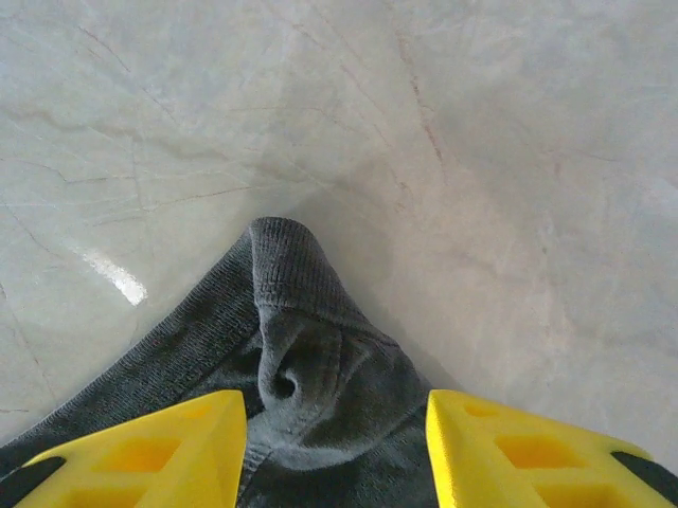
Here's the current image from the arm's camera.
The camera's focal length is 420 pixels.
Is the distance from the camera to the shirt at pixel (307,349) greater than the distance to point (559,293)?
No.
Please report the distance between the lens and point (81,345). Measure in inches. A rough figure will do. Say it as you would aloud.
Six inches.
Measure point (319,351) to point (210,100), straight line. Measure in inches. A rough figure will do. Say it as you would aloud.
Three inches.
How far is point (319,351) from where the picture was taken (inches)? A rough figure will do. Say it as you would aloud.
Five inches.
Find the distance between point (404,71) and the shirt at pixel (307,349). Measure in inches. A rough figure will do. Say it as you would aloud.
Three inches.
